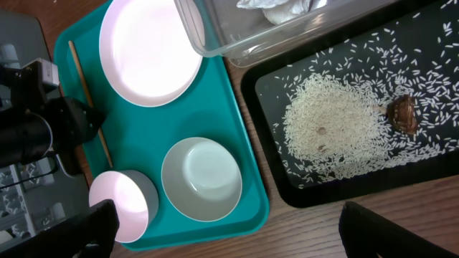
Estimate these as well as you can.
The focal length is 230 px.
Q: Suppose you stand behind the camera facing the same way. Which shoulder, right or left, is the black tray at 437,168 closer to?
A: Right.
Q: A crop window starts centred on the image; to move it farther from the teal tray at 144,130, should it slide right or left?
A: Right.
